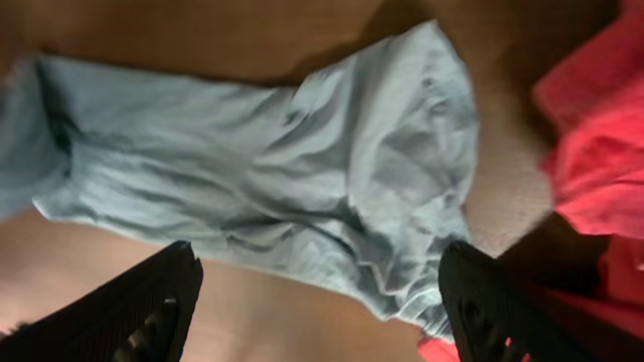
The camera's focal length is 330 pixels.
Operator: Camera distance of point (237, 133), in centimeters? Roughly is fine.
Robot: Roughly 29 centimeters.
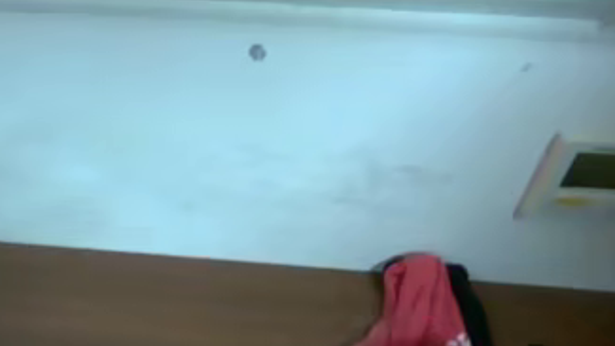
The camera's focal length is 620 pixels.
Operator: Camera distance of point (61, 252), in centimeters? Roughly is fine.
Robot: Roughly 85 centimeters.
